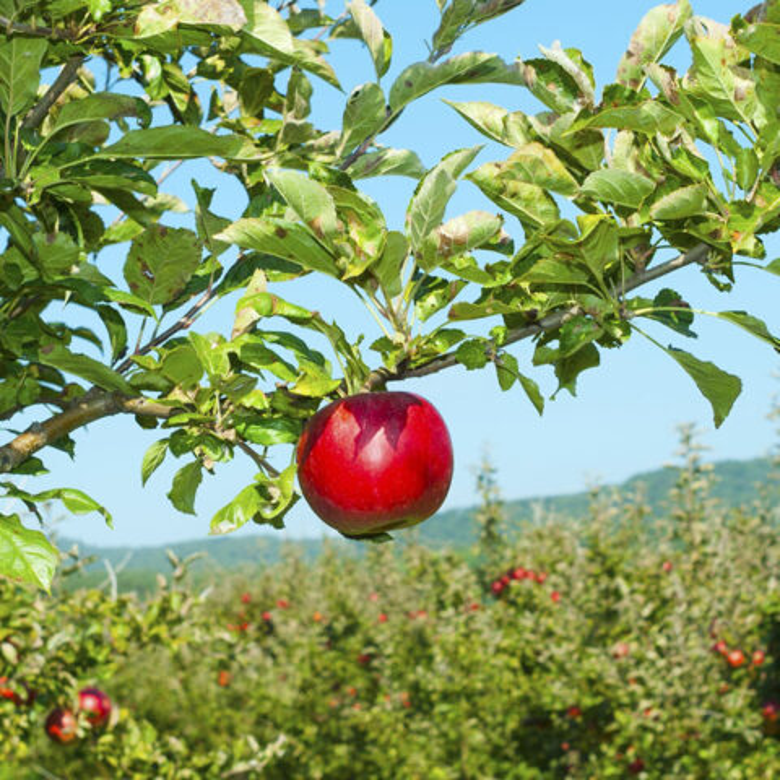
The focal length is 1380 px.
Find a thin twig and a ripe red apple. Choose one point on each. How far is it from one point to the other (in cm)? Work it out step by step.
Thin twig: pixel (538, 325), depth ≈ 70.2 cm
Ripe red apple: pixel (374, 462), depth ≈ 70.0 cm
Offset in the image plane ≈ 10.9 cm
Depth offset = 70.2 − 70.0 = 0.2 cm
Total distance = √(offset in the image plane² + depth offset²) = √(10.9² + 0.2²) = 10.9 cm
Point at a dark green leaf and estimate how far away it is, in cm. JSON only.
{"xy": [177, 145], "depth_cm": 71.1}
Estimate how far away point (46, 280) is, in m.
0.740
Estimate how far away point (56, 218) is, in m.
0.803
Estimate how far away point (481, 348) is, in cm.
68.5
